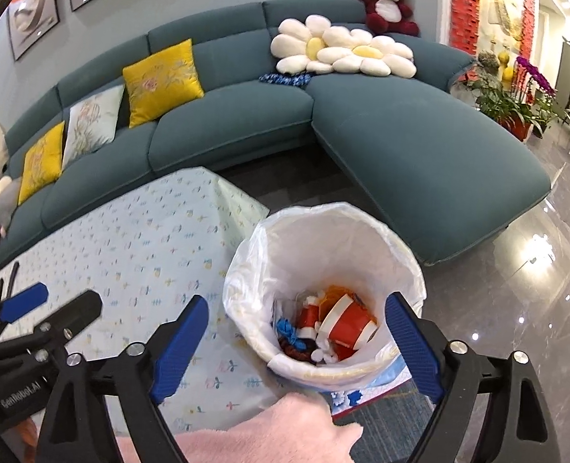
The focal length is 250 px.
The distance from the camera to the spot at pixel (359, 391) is 41 centimetres.
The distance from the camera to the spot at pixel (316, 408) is 24 centimetres.
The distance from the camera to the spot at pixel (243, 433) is 18 centimetres.
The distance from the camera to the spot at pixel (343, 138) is 73 centimetres.
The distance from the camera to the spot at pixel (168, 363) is 7 centimetres.
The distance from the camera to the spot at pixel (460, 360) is 6 centimetres.
